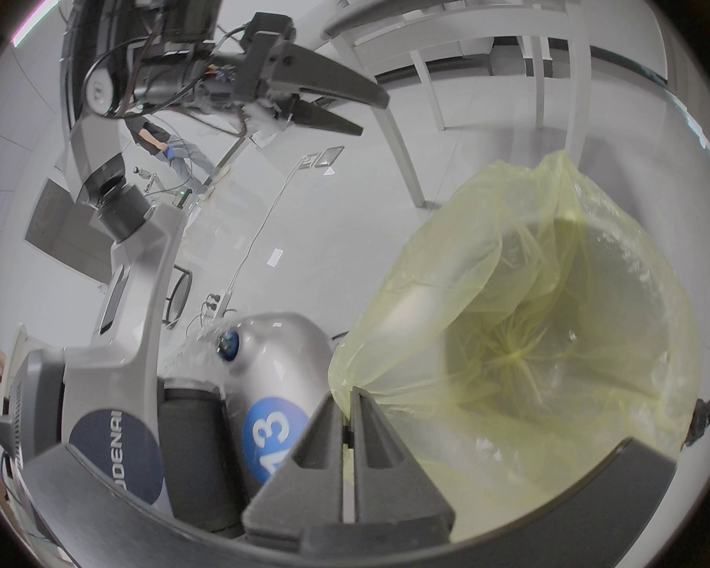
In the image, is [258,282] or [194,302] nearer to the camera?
[258,282]

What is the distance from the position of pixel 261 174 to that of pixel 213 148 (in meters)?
2.369

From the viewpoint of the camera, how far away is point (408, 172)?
1.387 feet

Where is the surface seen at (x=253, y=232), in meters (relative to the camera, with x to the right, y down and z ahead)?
(-0.515, -0.265, 0.953)

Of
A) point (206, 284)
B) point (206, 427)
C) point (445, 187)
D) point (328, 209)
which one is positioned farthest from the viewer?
point (206, 284)

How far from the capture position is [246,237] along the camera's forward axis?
97.0cm

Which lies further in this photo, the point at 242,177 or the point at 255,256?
the point at 242,177

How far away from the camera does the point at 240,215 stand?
1.164m

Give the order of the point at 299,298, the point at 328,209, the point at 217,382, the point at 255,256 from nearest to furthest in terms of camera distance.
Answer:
the point at 217,382
the point at 299,298
the point at 328,209
the point at 255,256

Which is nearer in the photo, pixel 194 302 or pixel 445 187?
pixel 445 187

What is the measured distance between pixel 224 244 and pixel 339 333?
3.447 ft

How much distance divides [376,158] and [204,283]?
116.1cm

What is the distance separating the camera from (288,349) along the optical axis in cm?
21.8

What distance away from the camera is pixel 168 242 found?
224 millimetres

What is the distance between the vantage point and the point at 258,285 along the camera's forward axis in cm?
73.7

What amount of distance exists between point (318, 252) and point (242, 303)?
0.395 metres

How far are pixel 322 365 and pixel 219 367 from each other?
171 millimetres

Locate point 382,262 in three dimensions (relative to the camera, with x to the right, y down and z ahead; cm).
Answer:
(6.7, -5.3, 50.5)

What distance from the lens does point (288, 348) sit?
0.218 meters

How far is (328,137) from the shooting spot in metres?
1.000

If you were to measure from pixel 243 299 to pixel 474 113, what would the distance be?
1144 millimetres

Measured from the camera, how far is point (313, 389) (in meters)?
0.186

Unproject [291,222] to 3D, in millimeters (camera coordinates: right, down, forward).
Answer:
(-260, -250, 796)
